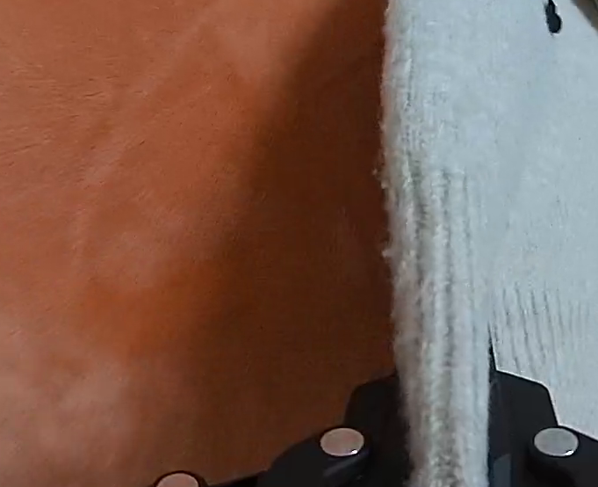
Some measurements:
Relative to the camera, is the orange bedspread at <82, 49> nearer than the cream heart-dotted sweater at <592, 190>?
Yes.

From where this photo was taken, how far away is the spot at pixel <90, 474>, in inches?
About 5.9 in.

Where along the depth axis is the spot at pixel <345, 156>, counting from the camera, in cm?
I'd estimate 21.0 cm.

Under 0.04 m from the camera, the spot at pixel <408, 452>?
No.

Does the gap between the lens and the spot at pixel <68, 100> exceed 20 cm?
No.

